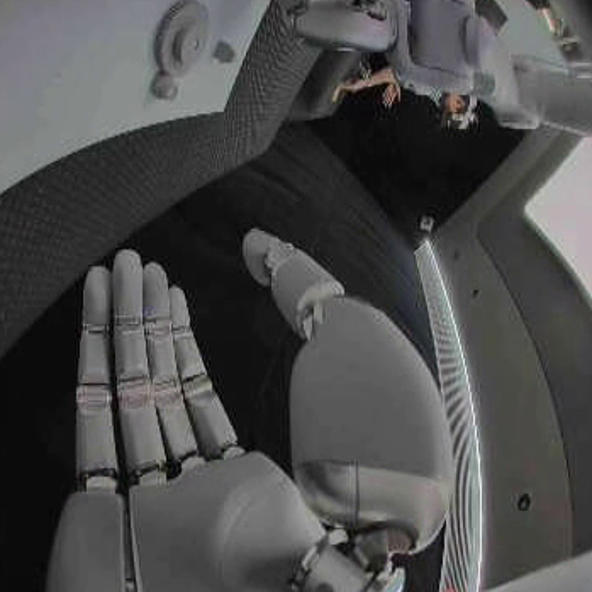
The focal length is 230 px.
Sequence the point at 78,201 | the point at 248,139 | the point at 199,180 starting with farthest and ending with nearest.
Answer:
the point at 248,139
the point at 199,180
the point at 78,201

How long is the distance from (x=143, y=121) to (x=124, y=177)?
0.189 feet

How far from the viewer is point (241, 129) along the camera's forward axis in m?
0.439

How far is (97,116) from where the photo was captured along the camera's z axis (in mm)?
116

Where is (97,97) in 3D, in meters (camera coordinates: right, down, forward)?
(-0.140, -0.130, 0.106)

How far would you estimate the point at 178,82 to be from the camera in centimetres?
18.3

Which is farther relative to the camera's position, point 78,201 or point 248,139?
point 248,139

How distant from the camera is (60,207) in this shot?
12.3 cm

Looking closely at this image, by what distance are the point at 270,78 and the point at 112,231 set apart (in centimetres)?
38.3

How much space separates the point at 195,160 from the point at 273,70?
0.729 feet

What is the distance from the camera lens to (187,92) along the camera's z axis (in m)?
0.207

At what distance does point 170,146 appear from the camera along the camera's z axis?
0.814ft

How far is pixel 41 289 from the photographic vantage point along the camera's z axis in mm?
134

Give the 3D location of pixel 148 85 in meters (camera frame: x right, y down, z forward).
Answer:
(-0.123, -0.162, 0.149)

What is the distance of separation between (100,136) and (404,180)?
3.092 meters

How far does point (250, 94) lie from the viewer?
14.27 inches

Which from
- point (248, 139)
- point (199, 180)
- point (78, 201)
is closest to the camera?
point (78, 201)

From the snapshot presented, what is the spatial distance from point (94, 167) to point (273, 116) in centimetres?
54.2

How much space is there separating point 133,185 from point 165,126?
0.230 ft

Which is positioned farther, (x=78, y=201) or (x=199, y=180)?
(x=199, y=180)

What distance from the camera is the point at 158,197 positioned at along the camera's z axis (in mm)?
293

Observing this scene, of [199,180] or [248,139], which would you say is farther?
[248,139]

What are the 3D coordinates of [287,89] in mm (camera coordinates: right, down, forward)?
(0, -435, 520)
